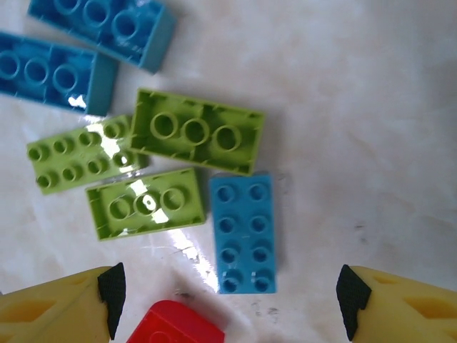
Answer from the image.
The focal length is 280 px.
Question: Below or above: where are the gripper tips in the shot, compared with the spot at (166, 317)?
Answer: In the shot, the gripper tips are above the spot at (166, 317).

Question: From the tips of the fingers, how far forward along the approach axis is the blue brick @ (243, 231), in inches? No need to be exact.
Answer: For the fingertips to be even with the blue brick @ (243, 231), the arm must advance 2 in.

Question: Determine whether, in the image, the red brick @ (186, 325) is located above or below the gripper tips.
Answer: The red brick @ (186, 325) appears below the gripper tips in the image.

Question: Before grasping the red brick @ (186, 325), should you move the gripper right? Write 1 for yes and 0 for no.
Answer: 0

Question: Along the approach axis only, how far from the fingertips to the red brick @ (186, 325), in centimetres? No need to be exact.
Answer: Looking down the gripper's axis, the fingertips are behind the red brick @ (186, 325) by 4 cm.

